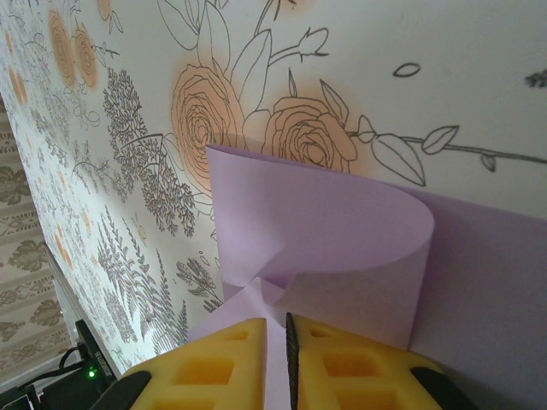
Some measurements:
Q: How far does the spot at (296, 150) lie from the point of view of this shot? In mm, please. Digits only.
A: 76
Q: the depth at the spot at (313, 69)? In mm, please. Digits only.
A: 67
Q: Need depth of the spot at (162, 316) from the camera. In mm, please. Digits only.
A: 187
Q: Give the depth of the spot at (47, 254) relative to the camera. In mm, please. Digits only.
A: 600
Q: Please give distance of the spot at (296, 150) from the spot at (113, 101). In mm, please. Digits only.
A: 115
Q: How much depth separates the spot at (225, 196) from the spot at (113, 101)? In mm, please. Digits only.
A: 52
